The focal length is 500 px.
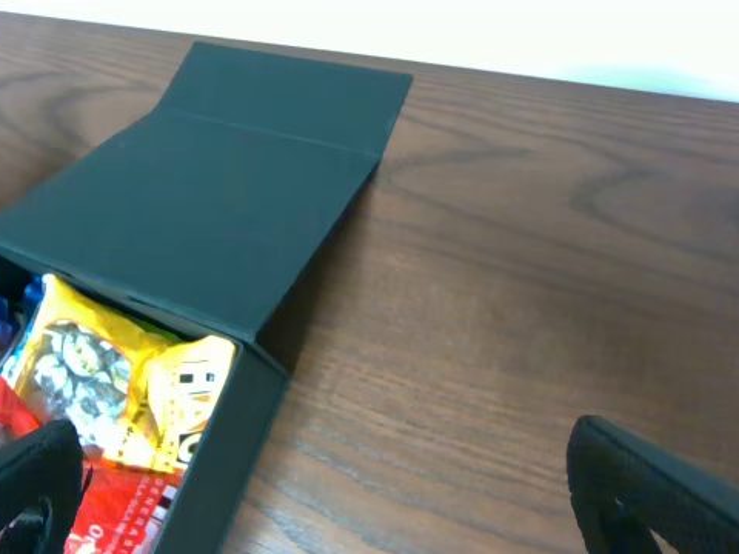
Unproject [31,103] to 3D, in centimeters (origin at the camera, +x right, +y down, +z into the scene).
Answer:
(-31.1, -16.0, 42.6)

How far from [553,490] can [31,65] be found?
554mm

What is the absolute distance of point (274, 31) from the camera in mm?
428

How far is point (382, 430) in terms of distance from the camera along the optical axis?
295 mm

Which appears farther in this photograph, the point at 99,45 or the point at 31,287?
the point at 99,45

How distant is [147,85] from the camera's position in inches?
16.42

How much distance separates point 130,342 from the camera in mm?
274

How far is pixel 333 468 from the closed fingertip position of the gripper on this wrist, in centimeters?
20.9

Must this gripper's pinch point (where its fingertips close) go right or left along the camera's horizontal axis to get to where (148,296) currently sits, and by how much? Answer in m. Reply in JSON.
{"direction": "left", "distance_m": 0.105}

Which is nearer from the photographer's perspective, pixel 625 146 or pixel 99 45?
pixel 625 146

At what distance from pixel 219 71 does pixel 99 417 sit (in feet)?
0.974

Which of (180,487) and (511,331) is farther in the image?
(511,331)

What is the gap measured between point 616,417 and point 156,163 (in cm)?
33.1

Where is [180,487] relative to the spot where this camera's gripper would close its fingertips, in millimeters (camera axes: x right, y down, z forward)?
(-76, 61, 125)

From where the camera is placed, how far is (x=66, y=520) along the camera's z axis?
3.43 inches

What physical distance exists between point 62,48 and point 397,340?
0.428 metres

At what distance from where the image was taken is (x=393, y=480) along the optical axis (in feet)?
0.932

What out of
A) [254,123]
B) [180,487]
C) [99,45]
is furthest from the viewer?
[99,45]

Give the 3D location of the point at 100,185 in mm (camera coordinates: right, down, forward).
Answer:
(-181, -62, 318)

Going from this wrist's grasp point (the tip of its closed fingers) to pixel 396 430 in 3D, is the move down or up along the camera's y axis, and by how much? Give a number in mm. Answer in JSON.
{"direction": "down", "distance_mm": 55}

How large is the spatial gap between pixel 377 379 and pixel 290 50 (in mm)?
287

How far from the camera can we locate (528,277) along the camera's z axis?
32.0cm

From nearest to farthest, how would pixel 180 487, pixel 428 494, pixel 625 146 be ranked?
pixel 180 487 → pixel 428 494 → pixel 625 146

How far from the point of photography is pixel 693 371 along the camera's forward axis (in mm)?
292

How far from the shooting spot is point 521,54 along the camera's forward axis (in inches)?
15.32

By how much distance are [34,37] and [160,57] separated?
0.507 feet

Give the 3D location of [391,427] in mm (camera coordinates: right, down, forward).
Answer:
(12, 88, 295)
